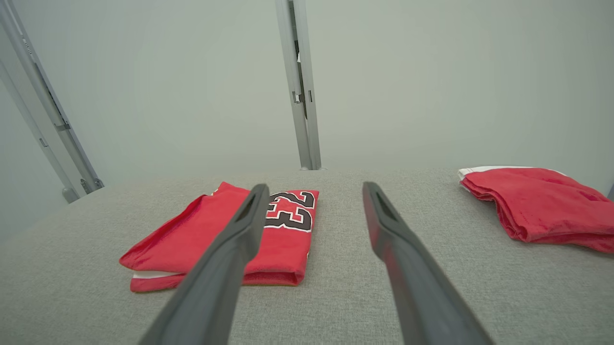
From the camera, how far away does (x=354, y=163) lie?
818mm

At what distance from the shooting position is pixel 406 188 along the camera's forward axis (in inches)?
15.79

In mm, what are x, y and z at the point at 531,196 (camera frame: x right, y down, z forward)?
(278, 32, 283)

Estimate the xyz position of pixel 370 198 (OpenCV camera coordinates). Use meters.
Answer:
(0.026, 0.011, 0.096)

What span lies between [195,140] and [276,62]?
43.4 centimetres

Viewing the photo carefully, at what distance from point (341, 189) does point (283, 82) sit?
0.47 metres

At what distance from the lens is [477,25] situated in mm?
596

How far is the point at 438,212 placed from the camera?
0.33 metres

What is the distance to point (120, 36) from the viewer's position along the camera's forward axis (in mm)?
787

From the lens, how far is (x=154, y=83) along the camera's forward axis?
0.84m

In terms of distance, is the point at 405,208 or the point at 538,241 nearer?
the point at 538,241

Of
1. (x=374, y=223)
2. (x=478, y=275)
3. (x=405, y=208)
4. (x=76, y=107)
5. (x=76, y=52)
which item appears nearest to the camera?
(x=374, y=223)

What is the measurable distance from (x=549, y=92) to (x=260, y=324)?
90.2cm

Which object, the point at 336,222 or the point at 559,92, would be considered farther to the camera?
the point at 559,92

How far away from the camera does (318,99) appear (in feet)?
2.45

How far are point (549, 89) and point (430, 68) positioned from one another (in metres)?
0.34

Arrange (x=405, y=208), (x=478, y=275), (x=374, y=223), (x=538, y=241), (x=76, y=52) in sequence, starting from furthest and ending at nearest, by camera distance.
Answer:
1. (x=76, y=52)
2. (x=405, y=208)
3. (x=538, y=241)
4. (x=478, y=275)
5. (x=374, y=223)

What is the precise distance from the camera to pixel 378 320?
0.21 meters

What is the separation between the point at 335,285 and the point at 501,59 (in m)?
0.74

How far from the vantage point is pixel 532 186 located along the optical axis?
295 mm

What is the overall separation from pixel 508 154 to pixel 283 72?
742 millimetres

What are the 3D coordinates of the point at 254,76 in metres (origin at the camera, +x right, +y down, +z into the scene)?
(-0.166, -0.301, 0.761)

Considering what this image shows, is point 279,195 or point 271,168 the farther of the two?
point 271,168
